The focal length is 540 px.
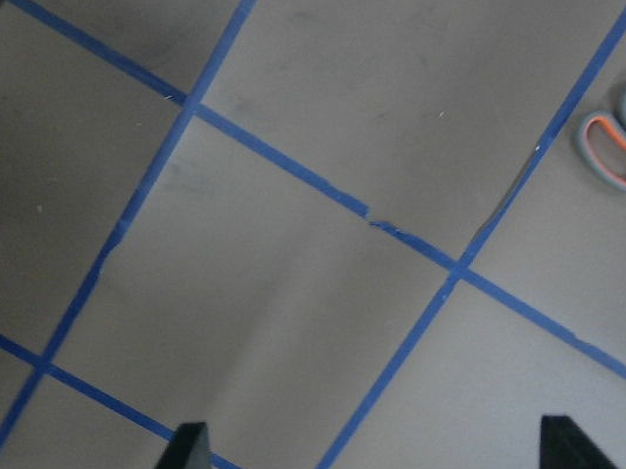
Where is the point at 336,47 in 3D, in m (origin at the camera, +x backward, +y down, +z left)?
(-0.390, -0.135, -0.017)

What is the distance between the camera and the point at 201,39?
39.2 centimetres

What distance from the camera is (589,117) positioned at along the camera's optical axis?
15.00 inches

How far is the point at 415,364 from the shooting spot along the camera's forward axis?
1.411ft

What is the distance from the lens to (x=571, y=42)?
1.258ft

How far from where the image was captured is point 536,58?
38.6 cm

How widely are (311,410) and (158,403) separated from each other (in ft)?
0.406

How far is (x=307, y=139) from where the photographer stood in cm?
40.2

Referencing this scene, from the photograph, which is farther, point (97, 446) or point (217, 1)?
point (97, 446)

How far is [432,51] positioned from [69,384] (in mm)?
383

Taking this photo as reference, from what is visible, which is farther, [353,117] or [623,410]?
[623,410]

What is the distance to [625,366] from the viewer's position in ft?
1.395

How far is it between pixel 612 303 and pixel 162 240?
353mm

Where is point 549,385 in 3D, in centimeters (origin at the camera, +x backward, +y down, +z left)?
(-43.0, 12.2, -19.0)

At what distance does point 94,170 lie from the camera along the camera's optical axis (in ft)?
1.351

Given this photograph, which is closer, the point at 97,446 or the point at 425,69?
the point at 425,69

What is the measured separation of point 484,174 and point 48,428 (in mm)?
403

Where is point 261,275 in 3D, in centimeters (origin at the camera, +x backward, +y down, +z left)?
(-42.2, 3.2, 4.0)

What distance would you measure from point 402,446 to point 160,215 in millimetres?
268

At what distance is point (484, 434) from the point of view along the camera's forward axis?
439mm

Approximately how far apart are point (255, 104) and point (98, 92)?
0.377 feet
